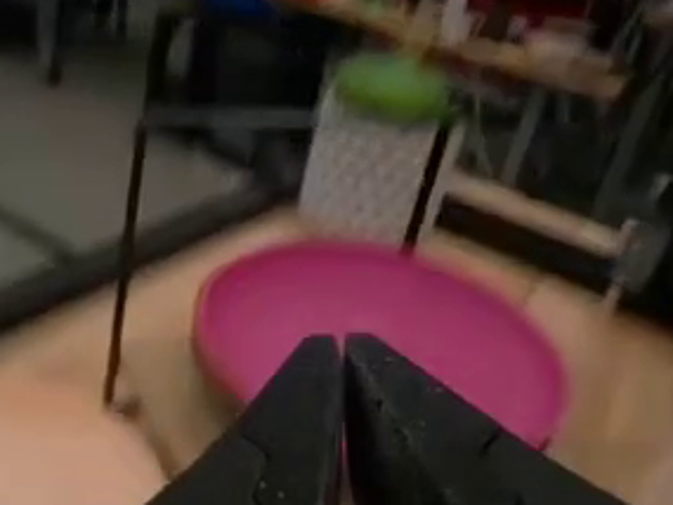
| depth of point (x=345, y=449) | 9.2 cm |
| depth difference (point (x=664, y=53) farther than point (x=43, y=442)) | 210.0 cm |
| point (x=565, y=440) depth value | 50.7 cm |
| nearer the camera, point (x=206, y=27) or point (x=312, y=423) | point (x=312, y=423) |
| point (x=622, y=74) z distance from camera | 269.9 cm |
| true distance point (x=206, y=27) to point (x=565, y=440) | 279.1 cm |
